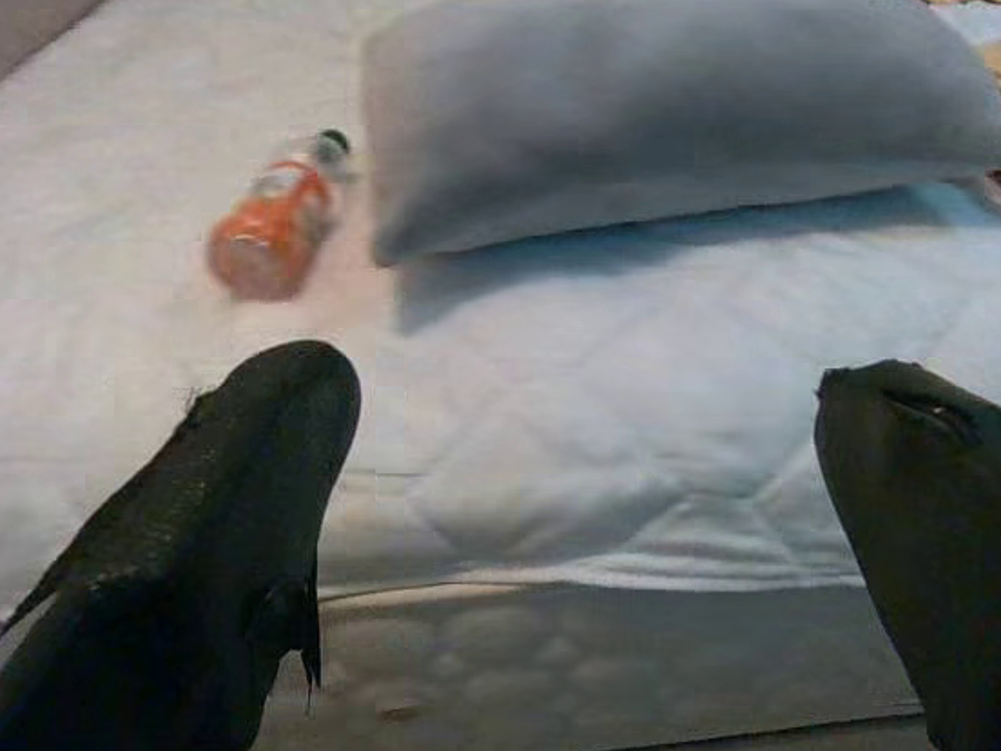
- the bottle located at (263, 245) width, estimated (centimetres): 5.7
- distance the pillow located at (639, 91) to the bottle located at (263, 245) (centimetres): 23.8
